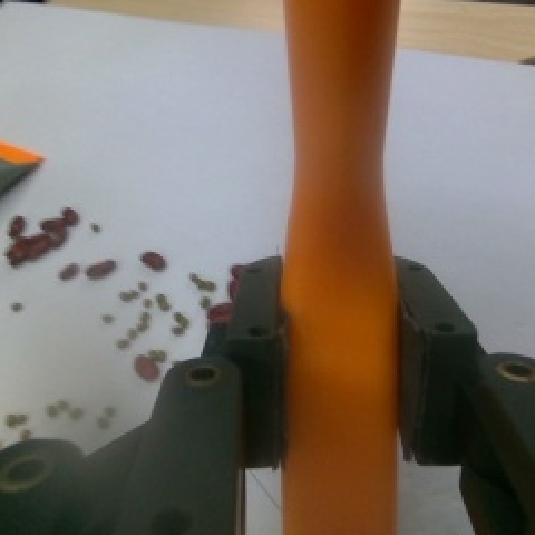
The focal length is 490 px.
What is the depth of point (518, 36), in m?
0.34
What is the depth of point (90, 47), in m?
0.43
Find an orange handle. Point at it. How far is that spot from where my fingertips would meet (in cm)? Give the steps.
Where the fingertips would meet: pixel (325, 294), depth ≈ 11.2 cm
Orange handle: pixel (337, 284), depth ≈ 8.4 cm
Forward = object depth - fingertip depth = 8.4 - 11.2 = -2.8 cm
Right of the fingertips ≈ 0.0 cm
Down from the fingertips ≈ -0.3 cm
Total distance = sqrt(forward^2 + right^2 + down^2) = sqrt((-2.8)^2 + 0.0^2 + (-0.3)^2) = 2.8 cm
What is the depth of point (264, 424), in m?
0.08
